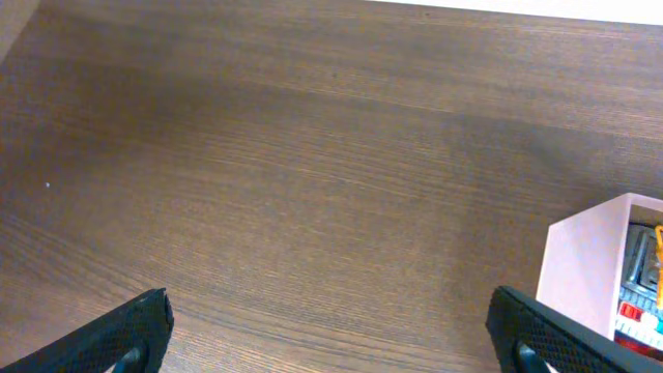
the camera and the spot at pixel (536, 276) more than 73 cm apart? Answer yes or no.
No
